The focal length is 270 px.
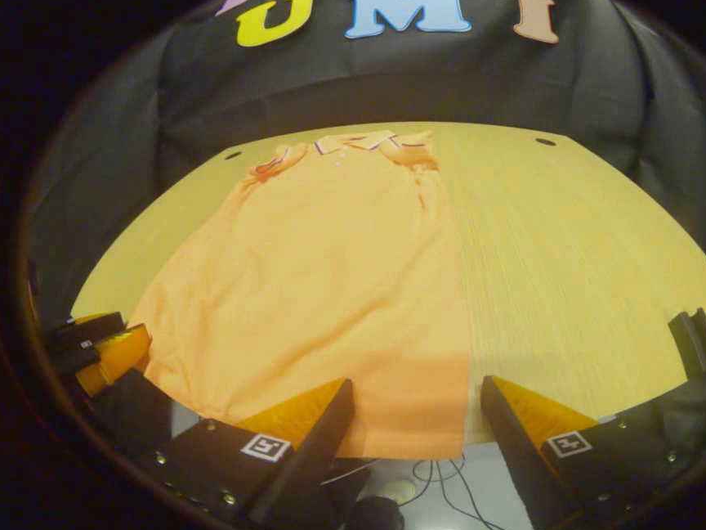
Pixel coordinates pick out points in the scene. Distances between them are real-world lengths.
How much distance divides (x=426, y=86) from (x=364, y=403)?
75.9cm

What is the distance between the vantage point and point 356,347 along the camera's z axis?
17.1 centimetres

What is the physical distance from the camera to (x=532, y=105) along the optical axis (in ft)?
1.529

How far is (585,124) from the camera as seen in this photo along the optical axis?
41.8 centimetres

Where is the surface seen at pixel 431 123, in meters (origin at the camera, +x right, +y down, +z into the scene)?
(0.183, -0.436, 0.583)

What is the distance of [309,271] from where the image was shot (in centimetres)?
23.5

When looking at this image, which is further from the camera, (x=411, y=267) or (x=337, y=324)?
(x=411, y=267)

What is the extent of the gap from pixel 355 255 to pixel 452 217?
11.1 centimetres

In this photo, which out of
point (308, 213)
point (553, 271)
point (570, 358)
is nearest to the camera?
point (570, 358)

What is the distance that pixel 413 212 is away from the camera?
274 mm

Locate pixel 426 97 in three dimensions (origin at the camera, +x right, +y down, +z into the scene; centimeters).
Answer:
(16.2, -51.4, 54.6)

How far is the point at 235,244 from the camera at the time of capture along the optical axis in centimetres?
28.9

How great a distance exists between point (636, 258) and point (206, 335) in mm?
445

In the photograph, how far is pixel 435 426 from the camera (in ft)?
0.397

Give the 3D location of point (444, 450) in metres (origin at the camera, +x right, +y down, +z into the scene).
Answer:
(0.045, 0.122, 0.108)

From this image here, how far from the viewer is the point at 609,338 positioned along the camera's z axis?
0.117 m

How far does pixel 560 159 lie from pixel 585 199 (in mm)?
189

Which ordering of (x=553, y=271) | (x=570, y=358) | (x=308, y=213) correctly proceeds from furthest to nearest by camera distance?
(x=308, y=213) → (x=553, y=271) → (x=570, y=358)

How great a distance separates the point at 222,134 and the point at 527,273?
0.973m

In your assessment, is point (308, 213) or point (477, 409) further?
point (308, 213)

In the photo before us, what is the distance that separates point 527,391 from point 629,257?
22.8 cm

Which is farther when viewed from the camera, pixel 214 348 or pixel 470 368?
pixel 214 348

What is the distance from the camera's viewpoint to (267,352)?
0.587ft
